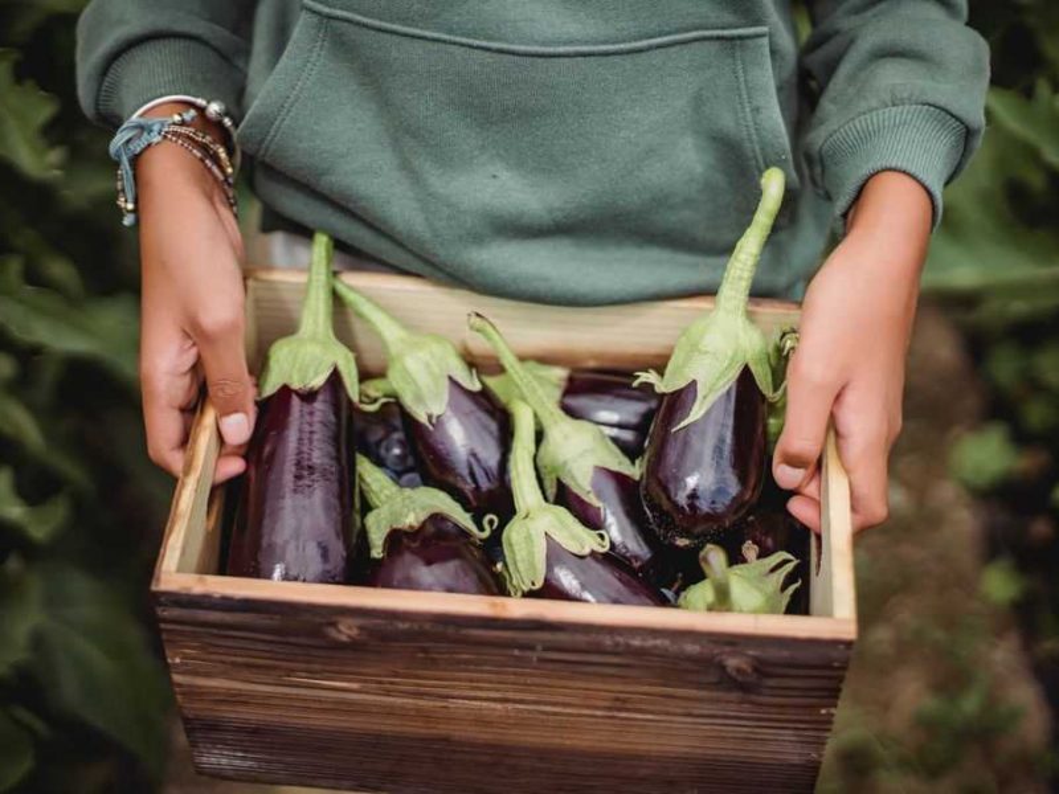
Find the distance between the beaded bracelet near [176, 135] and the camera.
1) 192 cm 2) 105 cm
2) 105 cm
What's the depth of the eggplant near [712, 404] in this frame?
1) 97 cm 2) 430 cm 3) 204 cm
1) 97 cm
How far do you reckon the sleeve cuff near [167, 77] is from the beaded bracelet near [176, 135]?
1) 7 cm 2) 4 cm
2) 4 cm
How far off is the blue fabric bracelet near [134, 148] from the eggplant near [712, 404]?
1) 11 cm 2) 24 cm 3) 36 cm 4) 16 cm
3) 36 cm
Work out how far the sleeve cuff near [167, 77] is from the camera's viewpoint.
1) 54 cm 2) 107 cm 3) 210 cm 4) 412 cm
2) 107 cm
